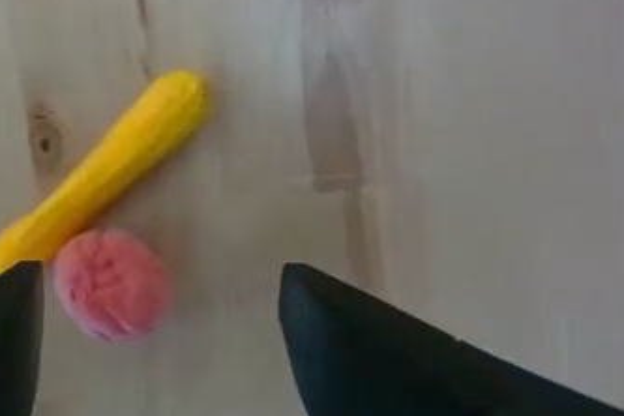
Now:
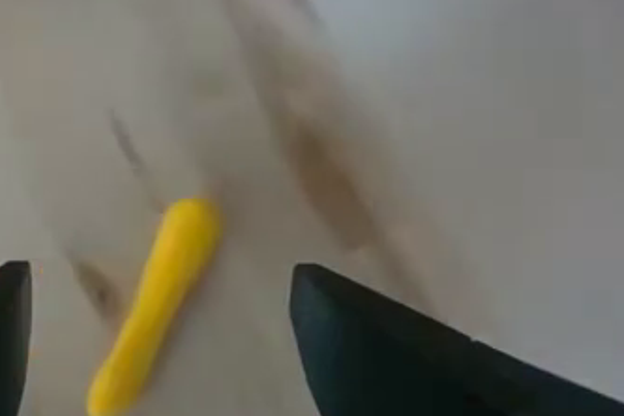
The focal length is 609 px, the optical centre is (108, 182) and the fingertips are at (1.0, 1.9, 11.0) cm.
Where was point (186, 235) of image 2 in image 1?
[163, 116]
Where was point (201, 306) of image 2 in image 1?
[153, 187]
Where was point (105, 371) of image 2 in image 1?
[18, 229]
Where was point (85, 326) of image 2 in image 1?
[16, 178]
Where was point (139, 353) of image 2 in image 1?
[63, 223]
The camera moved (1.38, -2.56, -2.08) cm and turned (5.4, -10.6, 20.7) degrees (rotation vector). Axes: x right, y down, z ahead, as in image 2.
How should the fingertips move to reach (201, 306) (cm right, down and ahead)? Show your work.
Same point in image 1: (153, 187)
Lens distortion: small
Without the rotation = (153, 187) rotated by (-5.4, 10.6, -20.7) degrees = (276, 207)
Shift in y = 207 − 306 = -99 px
Pixels from centre = 207 − 182 = 25 px
Depth = (focal length × move down − pixels from centre × move ahead) / shift = (609 × (-2.56) − 25 × (-2.08)) / (-99) = (-1559.04 − (-52)) / (-99) = -1507.04 / (-99) = 15.2 cm
Right of the camera = (x − centre x) × depth / focal length = (201 − 108) × 15.2 / 609 = 2.3 cm
Down from the camera = (y − centre y) × depth / focal length = (306 − 182) × 15.2 / 609 = 3.1 cm
From the fingertips = (right, down, depth) − fingertips = (2.3, 3.1, 15.2) − (1.0, 1.9, 11.0) = (1.3, 1.2, 4.2) cm
If I closed now, would that point be between the fingertips? no
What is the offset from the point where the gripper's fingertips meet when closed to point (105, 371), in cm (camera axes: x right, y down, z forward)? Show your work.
Same point in image 1: (18, 229)
Lens distortion: small
Without the rotation = (18, 229) rotated by (-5.4, 10.6, -20.7) degrees = (161, 295)
Shift in y = 295 − 371 = -76 px
Pixels from centre = 295 − 182 = 113 px
Depth = (focal length × move down − pixels from centre × move ahead) / shift = (609 × (-2.56) − 113 × (-2.08)) / (-76) = (-1559.04 − (-235.04)) / (-76) = -1324 / (-76) = 17.4 cm
Right of the camera = (x − centre x) × depth / focal length = (105 − 108) × 17.4 / 609 = -0.1 cm
Down from the camera = (y − centre y) × depth / focal length = (371 − 182) × 17.4 / 609 = 5.4 cm
From the fingertips = (right, down, depth) − fingertips = (-0.1, 5.4, 17.4) − (1.0, 1.9, 11.0) = (-1.1, 3.5, 6.4) cm
If I closed now, would that point be between the fingertips? no
